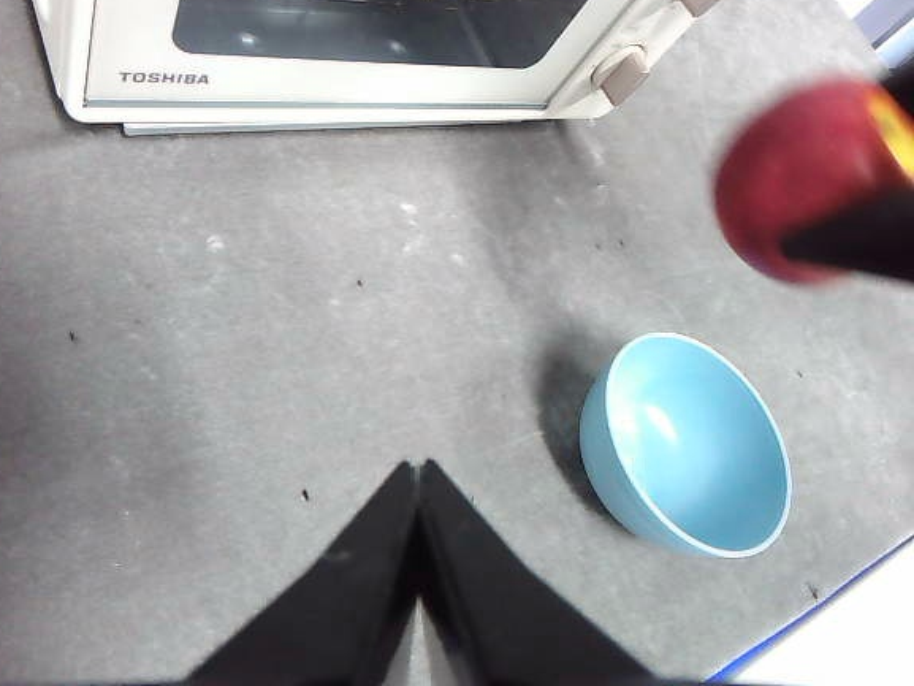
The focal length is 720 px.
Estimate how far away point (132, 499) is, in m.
0.298
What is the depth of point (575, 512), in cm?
39.1
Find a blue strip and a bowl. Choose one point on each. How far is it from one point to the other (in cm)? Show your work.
Blue strip: pixel (769, 645), depth ≈ 40.5 cm
Bowl: pixel (688, 442), depth ≈ 43.1 cm
Difference across the image ≈ 11.4 cm
Depth difference = 43.1 - 40.5 = 2.6 cm
Total distance = √(difference across the image² + depth difference²) = √(11.4² + 2.6²) = 11.7 cm
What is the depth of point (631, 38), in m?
0.449
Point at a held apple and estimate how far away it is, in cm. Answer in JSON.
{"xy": [803, 170], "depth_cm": 22.7}
